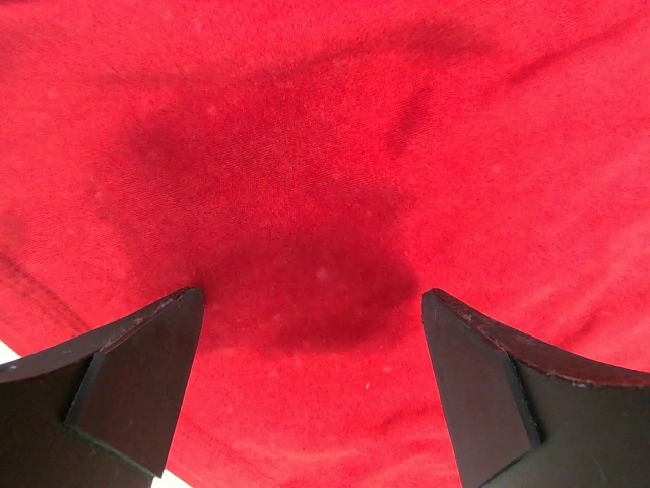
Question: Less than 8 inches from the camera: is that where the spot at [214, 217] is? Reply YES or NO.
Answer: YES

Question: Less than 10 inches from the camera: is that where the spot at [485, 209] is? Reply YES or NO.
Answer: YES

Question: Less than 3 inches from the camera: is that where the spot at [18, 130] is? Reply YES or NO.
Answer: NO

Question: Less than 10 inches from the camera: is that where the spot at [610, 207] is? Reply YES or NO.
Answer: YES

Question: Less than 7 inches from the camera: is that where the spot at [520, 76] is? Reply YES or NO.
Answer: YES

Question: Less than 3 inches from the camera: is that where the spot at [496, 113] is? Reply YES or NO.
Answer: NO

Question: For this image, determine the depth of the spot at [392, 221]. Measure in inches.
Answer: roughly 5.7 inches

